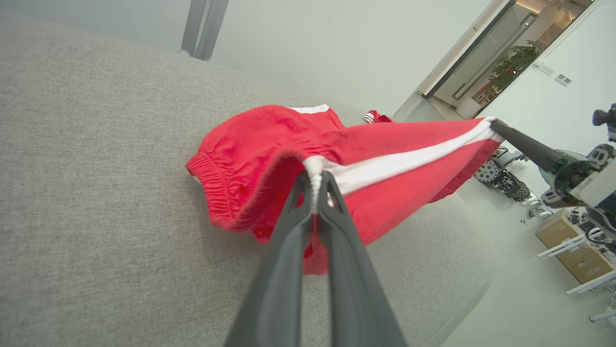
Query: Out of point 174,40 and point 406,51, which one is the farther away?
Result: point 406,51
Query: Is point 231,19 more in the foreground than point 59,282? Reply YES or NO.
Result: NO.
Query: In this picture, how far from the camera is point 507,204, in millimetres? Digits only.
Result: 2294
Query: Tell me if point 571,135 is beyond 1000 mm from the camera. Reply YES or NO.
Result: YES.
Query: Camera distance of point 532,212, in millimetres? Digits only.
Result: 2492
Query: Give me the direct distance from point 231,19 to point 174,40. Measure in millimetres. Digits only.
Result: 158
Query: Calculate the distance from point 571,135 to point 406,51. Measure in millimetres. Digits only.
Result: 3271
